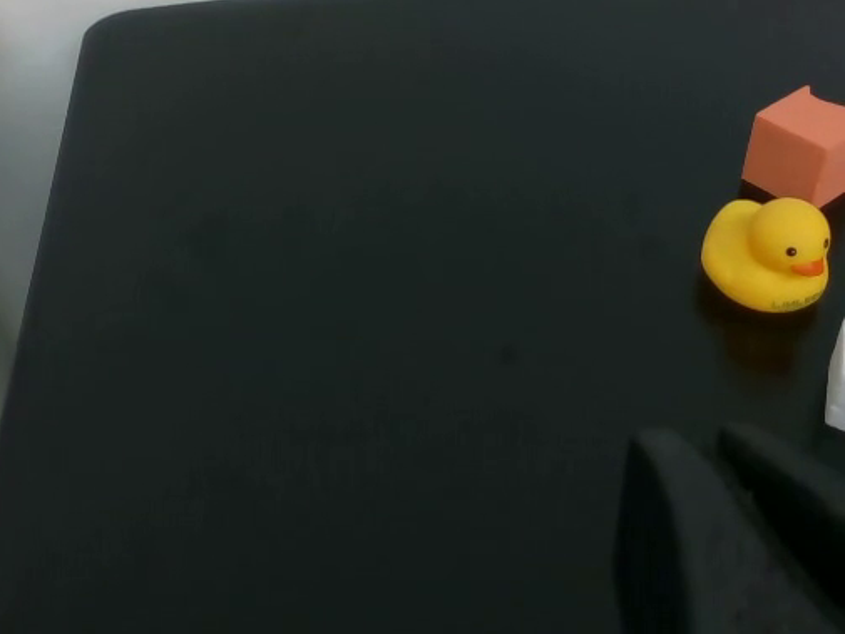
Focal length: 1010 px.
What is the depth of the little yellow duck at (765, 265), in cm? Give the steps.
Actual span ≈ 4.3 cm
Edges: (765, 204), (765, 310)
Span in the image = 310 - 204 = 106 px
Depth = focal length * actual span / span in the image = 1010 * 4.3 / 106 = 41.0 cm
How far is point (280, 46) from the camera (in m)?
0.615
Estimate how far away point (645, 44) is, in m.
0.582
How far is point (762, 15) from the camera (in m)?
0.594
